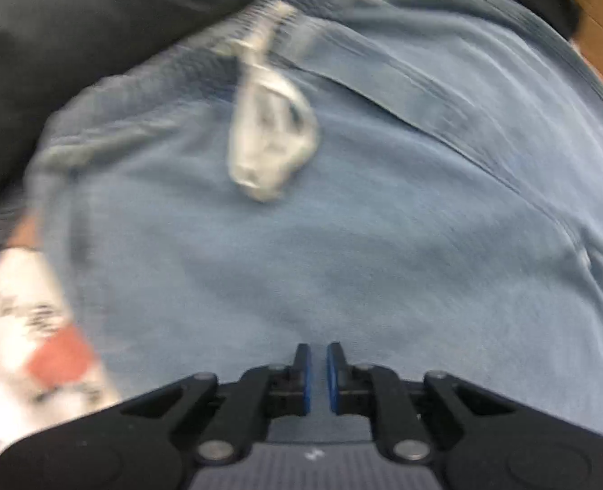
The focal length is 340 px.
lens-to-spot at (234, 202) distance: 0.190 m
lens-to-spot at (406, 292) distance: 0.177 m
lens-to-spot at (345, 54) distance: 0.213 m
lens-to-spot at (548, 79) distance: 0.222 m
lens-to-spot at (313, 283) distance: 0.177 m
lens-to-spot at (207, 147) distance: 0.199 m
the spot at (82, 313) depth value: 0.165 m
